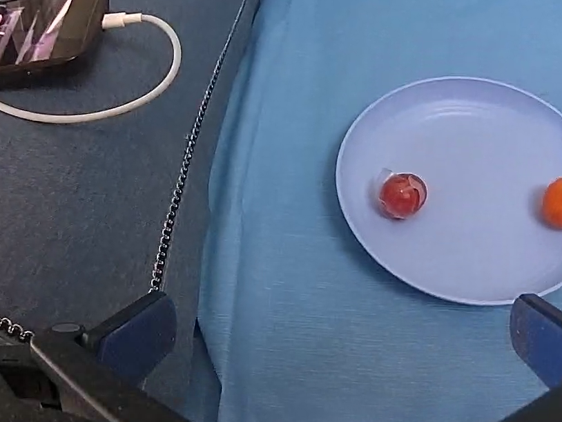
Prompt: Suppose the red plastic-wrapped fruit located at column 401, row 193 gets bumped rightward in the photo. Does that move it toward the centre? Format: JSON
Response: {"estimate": "no"}

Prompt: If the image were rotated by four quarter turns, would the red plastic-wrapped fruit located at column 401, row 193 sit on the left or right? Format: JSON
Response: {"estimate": "right"}

